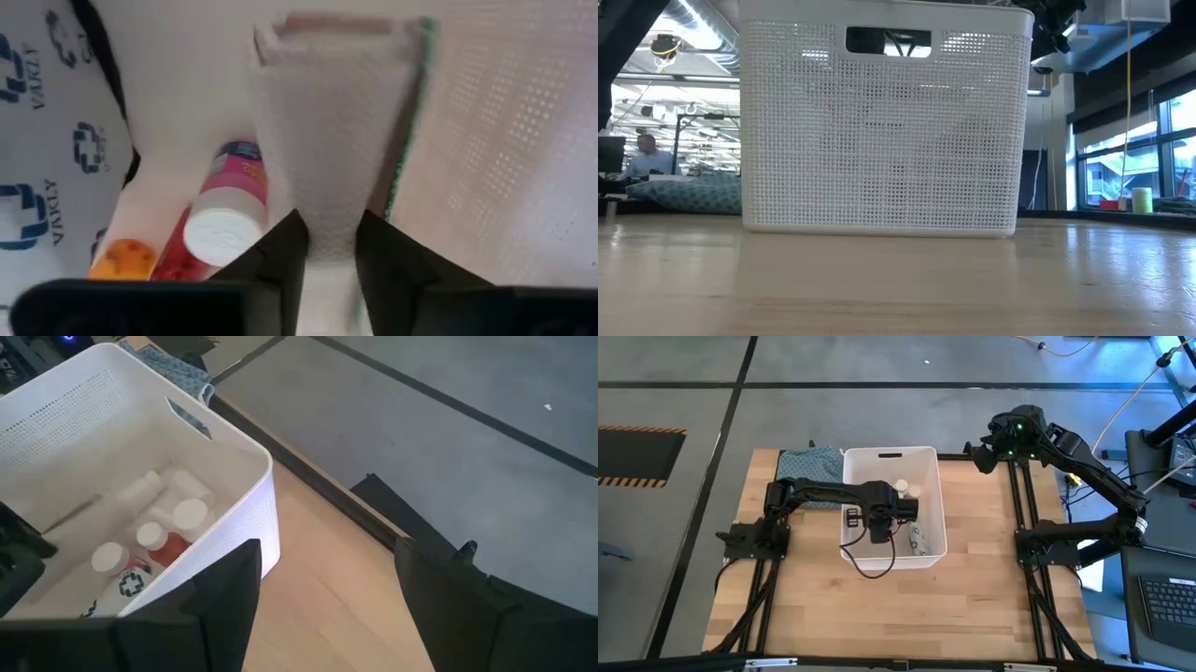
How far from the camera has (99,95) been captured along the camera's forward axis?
16.1 cm

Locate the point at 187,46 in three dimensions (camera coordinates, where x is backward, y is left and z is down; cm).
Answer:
(-17.7, 6.7, -7.4)

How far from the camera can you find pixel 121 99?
7.52 inches

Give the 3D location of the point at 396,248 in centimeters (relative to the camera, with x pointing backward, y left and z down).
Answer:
(-7.2, -2.3, 1.9)

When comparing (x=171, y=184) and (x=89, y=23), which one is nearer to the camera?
(x=89, y=23)

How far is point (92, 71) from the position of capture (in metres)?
0.160

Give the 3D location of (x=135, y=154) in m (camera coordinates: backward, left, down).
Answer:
(-0.210, 0.115, -0.011)

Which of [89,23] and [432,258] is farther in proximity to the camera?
[89,23]

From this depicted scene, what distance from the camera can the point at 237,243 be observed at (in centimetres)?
15.9

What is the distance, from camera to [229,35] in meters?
0.175

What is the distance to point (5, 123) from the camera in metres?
0.104

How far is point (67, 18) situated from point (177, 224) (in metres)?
0.146

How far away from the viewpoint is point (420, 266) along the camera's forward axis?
0.212ft

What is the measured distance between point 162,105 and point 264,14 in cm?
8.6

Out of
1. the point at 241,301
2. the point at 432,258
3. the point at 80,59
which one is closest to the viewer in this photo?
the point at 241,301

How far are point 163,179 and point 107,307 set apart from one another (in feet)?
0.645

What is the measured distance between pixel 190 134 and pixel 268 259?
156 mm

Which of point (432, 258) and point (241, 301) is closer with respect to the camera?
point (241, 301)

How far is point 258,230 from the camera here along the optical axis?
0.158 meters

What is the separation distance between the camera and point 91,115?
151 millimetres

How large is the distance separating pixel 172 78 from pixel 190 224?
9.3cm

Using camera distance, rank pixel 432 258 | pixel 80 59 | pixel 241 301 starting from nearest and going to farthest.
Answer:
pixel 241 301, pixel 432 258, pixel 80 59
